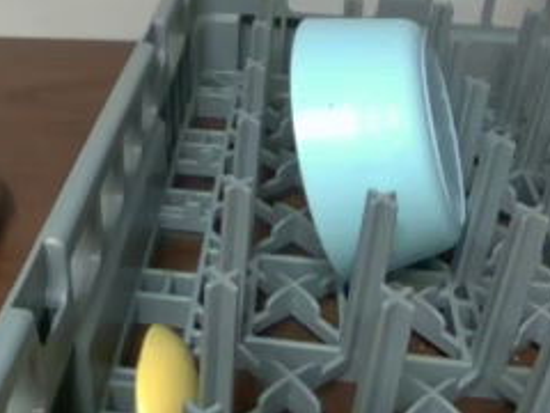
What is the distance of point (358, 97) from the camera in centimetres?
28.4

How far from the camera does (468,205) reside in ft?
1.121

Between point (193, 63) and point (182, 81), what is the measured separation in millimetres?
43

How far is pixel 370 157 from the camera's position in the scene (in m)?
0.282

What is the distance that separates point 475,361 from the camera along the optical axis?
0.316 meters

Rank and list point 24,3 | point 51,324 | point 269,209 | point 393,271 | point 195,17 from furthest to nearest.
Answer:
point 24,3 → point 195,17 → point 269,209 → point 393,271 → point 51,324

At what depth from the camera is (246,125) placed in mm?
377

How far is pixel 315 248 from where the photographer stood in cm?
37.1

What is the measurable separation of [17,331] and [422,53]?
0.186m

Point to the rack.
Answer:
(106, 221)

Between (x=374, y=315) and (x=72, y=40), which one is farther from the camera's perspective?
(x=72, y=40)

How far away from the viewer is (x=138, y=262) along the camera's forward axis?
1.099 ft

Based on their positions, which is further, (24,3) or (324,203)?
(24,3)

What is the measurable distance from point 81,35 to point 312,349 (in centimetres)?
38.5

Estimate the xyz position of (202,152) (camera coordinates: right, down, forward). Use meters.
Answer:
(-0.043, -0.032, 0.435)

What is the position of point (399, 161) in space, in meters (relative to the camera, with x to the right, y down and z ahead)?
(0.045, -0.017, 0.283)

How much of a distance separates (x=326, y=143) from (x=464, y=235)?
0.098 m

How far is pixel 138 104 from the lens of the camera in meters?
0.324
